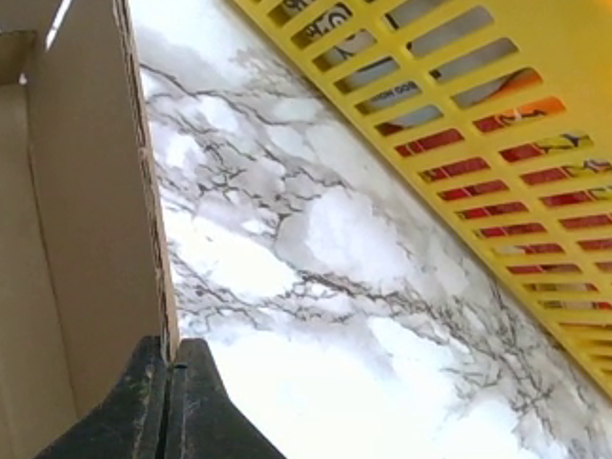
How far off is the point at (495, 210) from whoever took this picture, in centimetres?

36.1 centimetres

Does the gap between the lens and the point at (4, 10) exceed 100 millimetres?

yep

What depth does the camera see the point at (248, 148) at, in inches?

13.0 inches

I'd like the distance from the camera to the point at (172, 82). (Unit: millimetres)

313 millimetres

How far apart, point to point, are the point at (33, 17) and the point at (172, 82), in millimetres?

87 millimetres

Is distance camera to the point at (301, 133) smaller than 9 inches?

nope

